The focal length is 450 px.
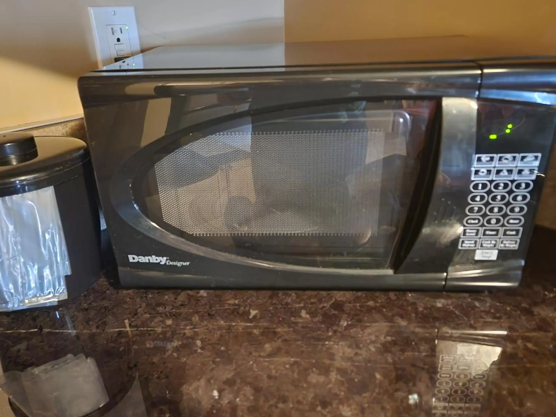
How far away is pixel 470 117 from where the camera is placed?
0.51 metres

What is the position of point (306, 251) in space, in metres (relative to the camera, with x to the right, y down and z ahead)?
(0.04, 0.06, 0.62)

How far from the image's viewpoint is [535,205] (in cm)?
56

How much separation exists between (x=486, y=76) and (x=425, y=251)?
221 mm

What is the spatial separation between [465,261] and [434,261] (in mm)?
40

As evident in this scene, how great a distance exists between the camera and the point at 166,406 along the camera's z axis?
0.48 metres

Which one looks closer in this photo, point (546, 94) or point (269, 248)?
point (546, 94)

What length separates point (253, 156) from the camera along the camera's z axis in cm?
56

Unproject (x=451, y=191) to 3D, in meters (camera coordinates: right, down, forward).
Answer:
(0.21, -0.02, 0.55)

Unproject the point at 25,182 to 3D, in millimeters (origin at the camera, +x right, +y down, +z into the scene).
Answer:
(-307, -31, 544)

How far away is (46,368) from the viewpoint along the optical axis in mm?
547

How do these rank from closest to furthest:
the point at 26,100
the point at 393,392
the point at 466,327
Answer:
the point at 393,392 → the point at 466,327 → the point at 26,100

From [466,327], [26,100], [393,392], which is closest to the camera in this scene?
[393,392]

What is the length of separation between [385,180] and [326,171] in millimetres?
75

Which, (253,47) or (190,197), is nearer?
(190,197)

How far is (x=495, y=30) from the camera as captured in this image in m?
0.77

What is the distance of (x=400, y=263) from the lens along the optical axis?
0.61m

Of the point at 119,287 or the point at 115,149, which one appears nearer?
the point at 115,149

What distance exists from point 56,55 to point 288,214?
49 centimetres

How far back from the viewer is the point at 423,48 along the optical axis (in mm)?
638

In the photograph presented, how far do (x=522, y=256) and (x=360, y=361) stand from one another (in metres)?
0.25

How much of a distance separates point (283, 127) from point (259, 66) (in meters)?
0.08

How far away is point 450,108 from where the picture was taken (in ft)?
1.67
